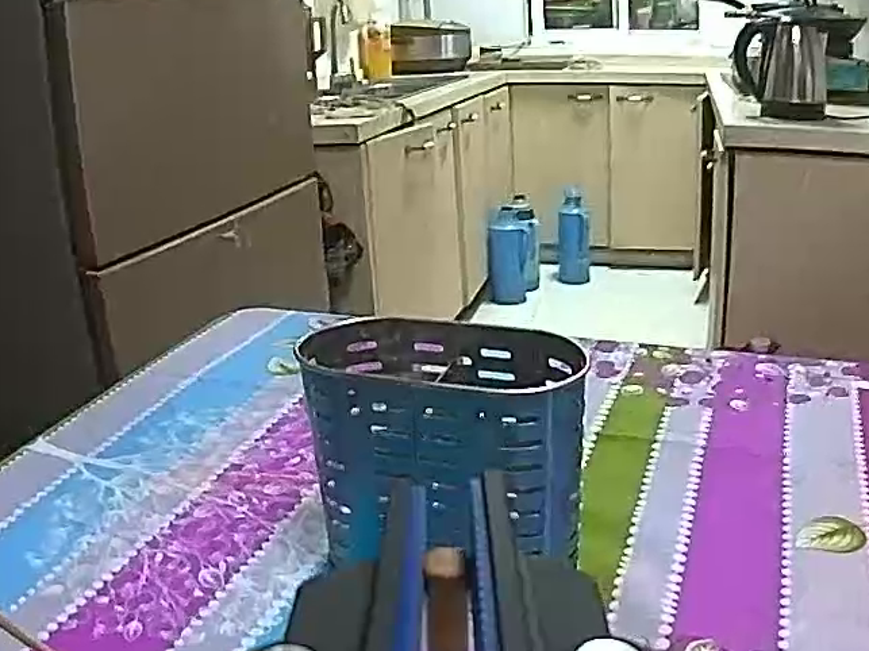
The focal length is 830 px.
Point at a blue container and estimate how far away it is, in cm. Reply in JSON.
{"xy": [439, 403], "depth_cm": 39.6}
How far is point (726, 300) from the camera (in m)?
1.756
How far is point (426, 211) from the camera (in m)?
2.301
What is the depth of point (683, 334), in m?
2.655
